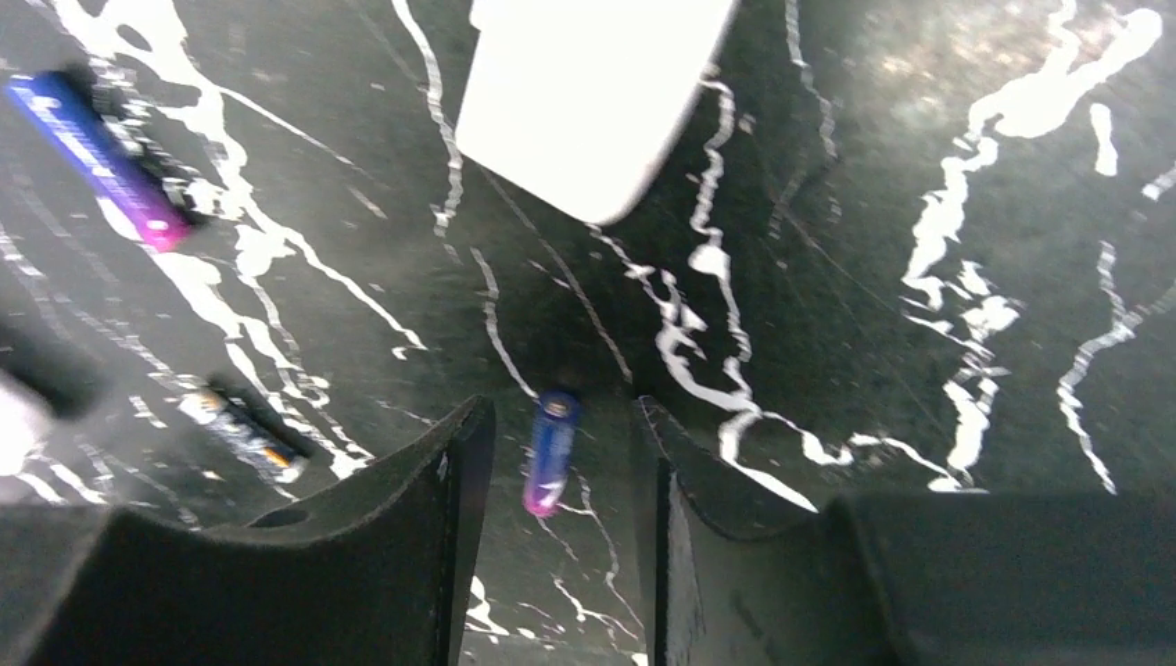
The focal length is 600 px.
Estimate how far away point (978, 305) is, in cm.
11.2
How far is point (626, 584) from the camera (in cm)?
20.7
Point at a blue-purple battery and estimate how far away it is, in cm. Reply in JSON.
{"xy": [556, 416], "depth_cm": 15.9}
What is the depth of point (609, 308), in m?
0.14
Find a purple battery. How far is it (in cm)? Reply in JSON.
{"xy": [58, 111], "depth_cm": 13.1}
